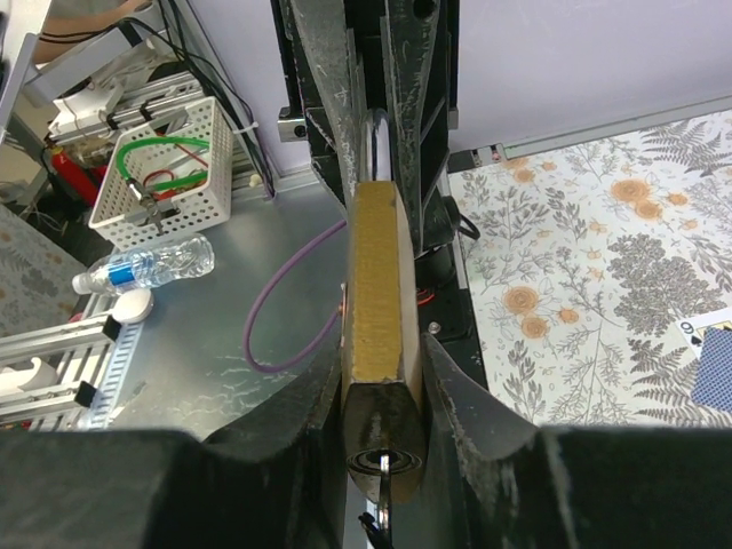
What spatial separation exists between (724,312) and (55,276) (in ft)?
7.903

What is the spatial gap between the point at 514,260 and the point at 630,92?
0.391 m

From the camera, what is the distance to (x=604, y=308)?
0.525 m

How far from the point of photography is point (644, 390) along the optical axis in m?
0.457

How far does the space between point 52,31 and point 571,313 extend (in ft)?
2.294

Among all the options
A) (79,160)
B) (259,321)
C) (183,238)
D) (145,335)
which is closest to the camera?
(259,321)

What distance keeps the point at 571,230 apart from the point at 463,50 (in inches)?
12.40

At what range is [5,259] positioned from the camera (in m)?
1.995

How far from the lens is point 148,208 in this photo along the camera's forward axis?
0.761 m

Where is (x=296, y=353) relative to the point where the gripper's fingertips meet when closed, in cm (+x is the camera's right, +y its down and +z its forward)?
(-8.9, 7.7, 45.8)

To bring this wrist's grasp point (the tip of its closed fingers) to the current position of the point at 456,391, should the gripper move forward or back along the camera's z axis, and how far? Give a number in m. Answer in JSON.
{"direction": "back", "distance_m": 0.056}

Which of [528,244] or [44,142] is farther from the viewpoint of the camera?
[44,142]

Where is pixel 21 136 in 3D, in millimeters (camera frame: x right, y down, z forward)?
(-1670, -668, 2455)

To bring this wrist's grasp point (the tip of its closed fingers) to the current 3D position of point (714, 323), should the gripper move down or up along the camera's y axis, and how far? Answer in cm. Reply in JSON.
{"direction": "down", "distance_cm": 2.9}

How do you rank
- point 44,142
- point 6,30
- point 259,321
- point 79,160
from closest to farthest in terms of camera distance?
point 6,30 < point 259,321 < point 79,160 < point 44,142

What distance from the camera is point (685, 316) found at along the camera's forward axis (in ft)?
1.612

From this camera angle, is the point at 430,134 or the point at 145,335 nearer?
the point at 430,134

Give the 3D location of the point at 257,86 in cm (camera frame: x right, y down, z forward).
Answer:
(-16.0, -28.0, 74.6)

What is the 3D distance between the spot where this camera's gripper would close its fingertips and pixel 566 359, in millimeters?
410

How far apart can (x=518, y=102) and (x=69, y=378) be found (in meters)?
0.781

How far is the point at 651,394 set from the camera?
1.486ft

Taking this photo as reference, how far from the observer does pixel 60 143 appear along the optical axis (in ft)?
4.104

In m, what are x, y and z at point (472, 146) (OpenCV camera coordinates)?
(0.183, -0.218, 0.841)

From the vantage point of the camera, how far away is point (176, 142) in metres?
0.965

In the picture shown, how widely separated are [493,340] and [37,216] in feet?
8.379

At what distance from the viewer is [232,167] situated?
0.931 m

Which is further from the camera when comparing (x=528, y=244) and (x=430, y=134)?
(x=528, y=244)
